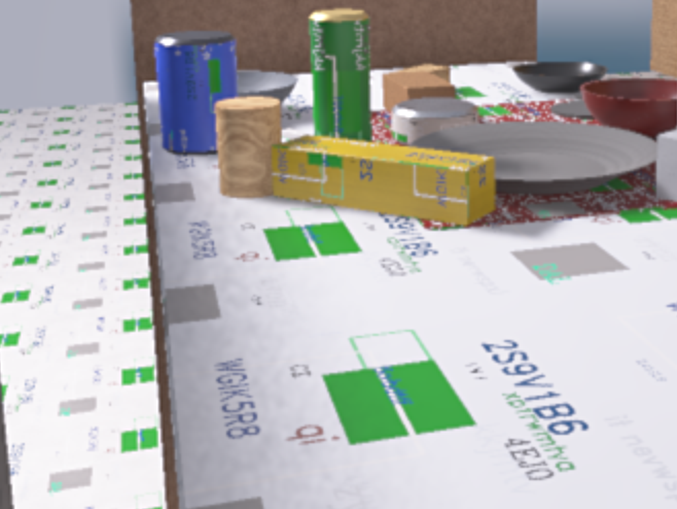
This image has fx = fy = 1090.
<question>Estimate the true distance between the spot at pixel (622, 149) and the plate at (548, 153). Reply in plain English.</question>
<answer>The spot at pixel (622, 149) and the plate at (548, 153) are 7.1 cm apart.</answer>
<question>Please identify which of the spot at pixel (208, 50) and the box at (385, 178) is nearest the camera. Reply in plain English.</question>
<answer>Of the two, the spot at pixel (208, 50) and the box at (385, 178), the one nearest the camera is the box at (385, 178).</answer>
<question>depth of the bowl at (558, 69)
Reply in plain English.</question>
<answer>From where the picture was taken, the bowl at (558, 69) is about 135.9 cm away.</answer>
